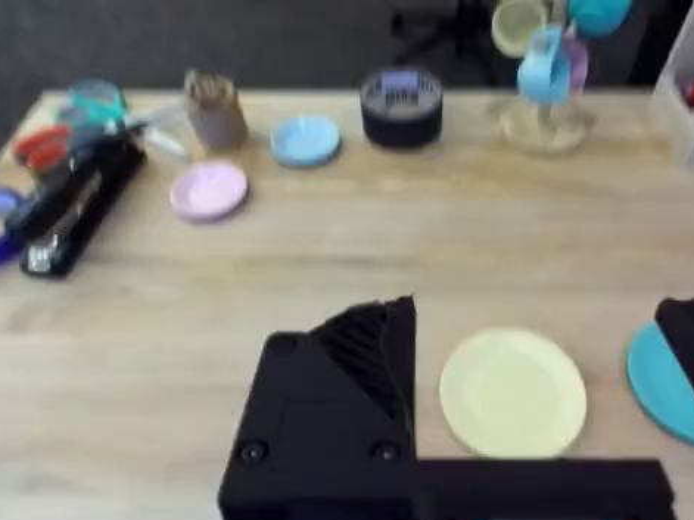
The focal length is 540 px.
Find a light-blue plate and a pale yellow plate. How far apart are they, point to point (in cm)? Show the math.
Light-blue plate: at (663, 391), depth ≈ 42.5 cm
Pale yellow plate: at (513, 391), depth ≈ 43.0 cm
Difference in the image plane ≈ 11.8 cm
Depth difference = 43.0 - 42.5 = 0.5 cm
Total distance = √(difference in the image plane² + depth difference²) = √(11.8² + 0.5²) = 11.8 cm
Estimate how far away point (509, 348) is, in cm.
45.4
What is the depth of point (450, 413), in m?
0.421
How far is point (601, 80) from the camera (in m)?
2.166
